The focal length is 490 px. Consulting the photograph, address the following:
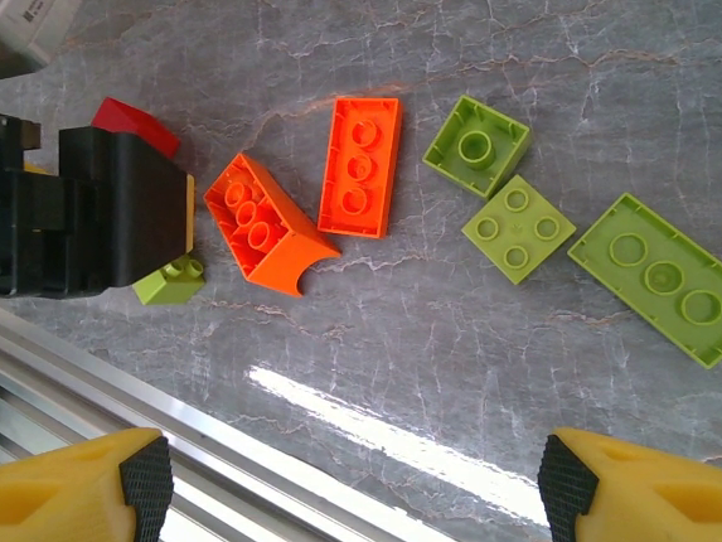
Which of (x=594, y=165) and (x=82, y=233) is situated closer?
(x=82, y=233)

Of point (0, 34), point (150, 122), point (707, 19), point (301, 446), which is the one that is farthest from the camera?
point (150, 122)

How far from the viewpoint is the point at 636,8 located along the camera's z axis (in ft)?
0.655

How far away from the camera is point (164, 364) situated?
0.923 ft

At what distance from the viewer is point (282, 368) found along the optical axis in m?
0.254

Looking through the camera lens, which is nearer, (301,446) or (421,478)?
(421,478)

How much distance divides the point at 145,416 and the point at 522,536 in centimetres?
21.2

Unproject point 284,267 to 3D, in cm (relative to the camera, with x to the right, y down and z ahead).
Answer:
(-3.5, -0.2, 22.5)

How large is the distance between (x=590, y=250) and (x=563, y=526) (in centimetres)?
13.3

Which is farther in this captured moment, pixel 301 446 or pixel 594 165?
pixel 301 446

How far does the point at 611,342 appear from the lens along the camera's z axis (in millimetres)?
200

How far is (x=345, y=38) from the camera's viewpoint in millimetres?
246

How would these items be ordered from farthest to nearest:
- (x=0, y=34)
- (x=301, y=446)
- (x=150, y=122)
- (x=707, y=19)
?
(x=150, y=122), (x=301, y=446), (x=707, y=19), (x=0, y=34)

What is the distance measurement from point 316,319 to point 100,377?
0.507ft

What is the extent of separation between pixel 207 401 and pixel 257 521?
6.8cm

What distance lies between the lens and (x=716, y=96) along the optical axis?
18.9 cm

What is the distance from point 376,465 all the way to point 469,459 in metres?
0.045

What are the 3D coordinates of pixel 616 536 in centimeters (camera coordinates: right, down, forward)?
(3.6, 3.7, 6.9)

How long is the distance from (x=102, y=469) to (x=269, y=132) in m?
0.215

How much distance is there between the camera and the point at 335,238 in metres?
0.245

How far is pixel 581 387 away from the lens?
0.668ft

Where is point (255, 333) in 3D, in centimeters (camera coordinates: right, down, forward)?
(-5.6, 3.3, 26.0)

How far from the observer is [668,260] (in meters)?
0.184
